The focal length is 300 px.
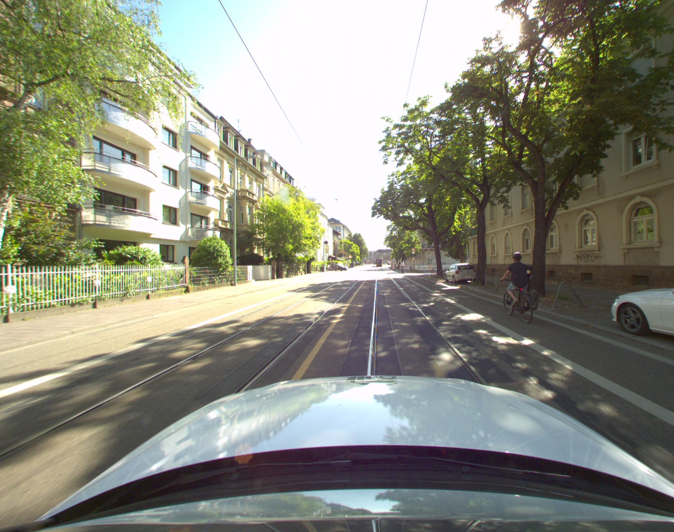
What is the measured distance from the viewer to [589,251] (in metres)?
13.6

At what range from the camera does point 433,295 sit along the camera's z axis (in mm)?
13849

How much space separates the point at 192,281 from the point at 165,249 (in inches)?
400

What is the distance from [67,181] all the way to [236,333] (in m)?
9.80

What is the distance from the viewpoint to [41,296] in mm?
9972

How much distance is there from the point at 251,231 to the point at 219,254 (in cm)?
1510

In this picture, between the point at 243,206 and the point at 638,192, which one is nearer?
the point at 638,192

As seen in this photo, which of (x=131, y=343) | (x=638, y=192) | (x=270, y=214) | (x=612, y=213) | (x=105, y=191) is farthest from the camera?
(x=270, y=214)

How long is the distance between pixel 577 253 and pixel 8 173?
23.5 metres

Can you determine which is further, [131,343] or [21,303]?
[21,303]

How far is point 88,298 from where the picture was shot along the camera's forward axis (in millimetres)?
11204

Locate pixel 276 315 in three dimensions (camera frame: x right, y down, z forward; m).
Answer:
(-1.74, 1.46, 9.37)

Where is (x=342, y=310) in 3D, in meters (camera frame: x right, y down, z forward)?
(0.24, 1.41, 9.91)

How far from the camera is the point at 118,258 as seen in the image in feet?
58.0

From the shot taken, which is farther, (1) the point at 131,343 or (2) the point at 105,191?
(2) the point at 105,191

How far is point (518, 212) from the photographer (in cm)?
2091

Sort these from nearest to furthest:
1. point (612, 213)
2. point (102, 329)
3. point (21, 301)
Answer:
point (102, 329), point (21, 301), point (612, 213)

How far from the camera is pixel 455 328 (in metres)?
6.94

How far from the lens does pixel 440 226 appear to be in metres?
33.8

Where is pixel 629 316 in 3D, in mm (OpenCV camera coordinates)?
(6291, 1073, 5947)

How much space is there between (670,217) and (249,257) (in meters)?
31.8

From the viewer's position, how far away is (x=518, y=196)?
2096 cm

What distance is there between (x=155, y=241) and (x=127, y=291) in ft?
36.8
